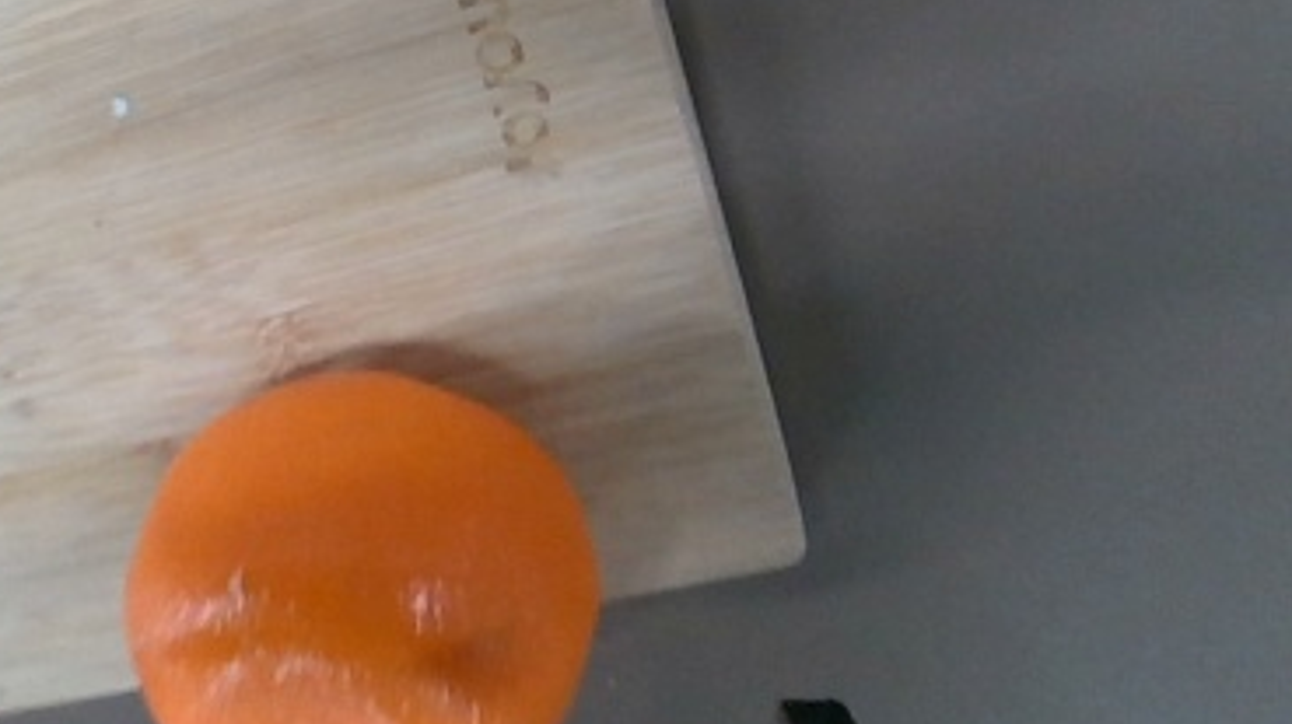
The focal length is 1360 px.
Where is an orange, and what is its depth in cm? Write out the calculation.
Position in the image: (362, 585)
Edge pixels: (146, 530), (578, 674)
Apparent size = sqrt((578 - 146)**2 + (674 - 530)**2) = 455 px
True size ~ 7.0 cm
Distance = focal length * true size / apparent size = 1360 * 7.0 / 455 = 20.9 cm
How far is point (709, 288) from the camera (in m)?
0.231
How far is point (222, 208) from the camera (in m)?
0.236
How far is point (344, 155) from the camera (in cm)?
22.9
